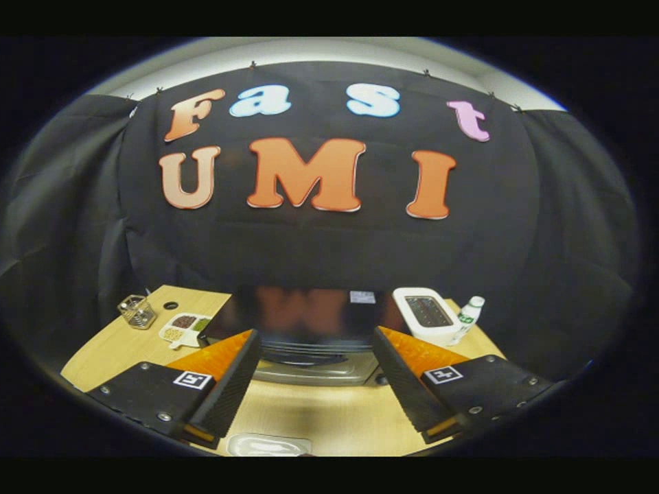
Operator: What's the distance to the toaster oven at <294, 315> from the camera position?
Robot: 16.1 inches
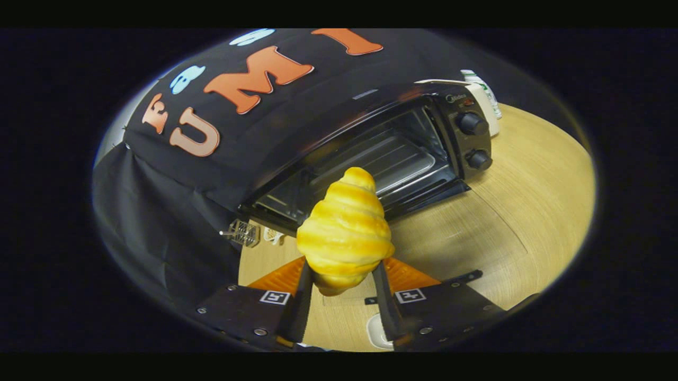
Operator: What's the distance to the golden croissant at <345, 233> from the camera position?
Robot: 4.3 inches
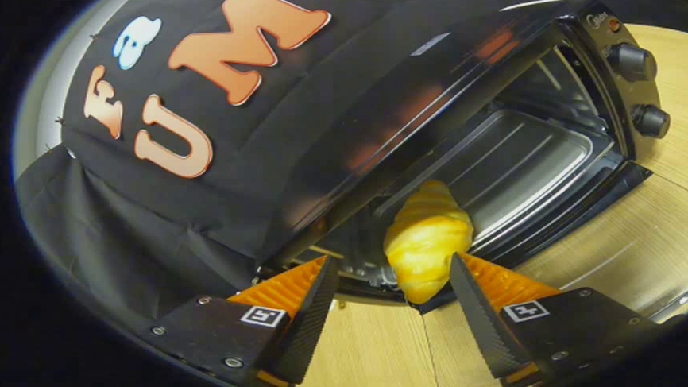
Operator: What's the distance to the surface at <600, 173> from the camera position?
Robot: 5.5 inches
